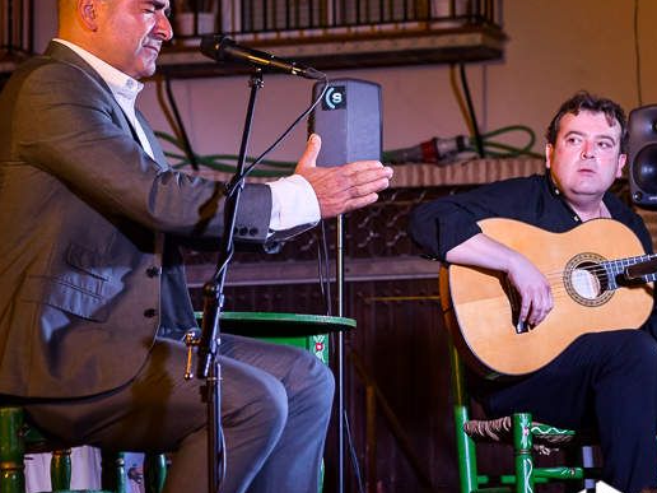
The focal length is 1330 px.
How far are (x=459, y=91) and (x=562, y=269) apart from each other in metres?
2.88

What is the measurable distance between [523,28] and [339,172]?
405 cm

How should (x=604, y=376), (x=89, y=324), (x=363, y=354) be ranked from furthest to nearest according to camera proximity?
(x=363, y=354), (x=604, y=376), (x=89, y=324)

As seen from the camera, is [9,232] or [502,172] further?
[502,172]

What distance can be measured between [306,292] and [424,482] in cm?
107

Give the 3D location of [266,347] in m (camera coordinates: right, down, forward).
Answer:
(-0.15, 0.24, 3.20)

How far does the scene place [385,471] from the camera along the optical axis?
6.25 m

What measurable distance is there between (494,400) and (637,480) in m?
0.58

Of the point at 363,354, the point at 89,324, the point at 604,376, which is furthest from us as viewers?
the point at 363,354

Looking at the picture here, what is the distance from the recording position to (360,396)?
6318mm

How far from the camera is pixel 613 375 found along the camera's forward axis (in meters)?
3.63

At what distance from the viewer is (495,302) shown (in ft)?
12.9

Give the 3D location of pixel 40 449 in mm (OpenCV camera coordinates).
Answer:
(-690, 484, 3231)

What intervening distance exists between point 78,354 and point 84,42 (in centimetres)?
77

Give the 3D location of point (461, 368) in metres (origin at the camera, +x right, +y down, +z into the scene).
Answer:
(0.41, 0.38, 4.12)

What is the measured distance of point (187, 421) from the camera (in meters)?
2.84

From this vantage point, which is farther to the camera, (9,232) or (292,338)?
(292,338)

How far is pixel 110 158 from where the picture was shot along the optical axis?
281cm

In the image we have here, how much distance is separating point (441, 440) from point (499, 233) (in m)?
2.33

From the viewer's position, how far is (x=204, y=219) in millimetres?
2800

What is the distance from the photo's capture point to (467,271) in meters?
3.98

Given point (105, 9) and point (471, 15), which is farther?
point (471, 15)

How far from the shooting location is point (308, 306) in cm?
646
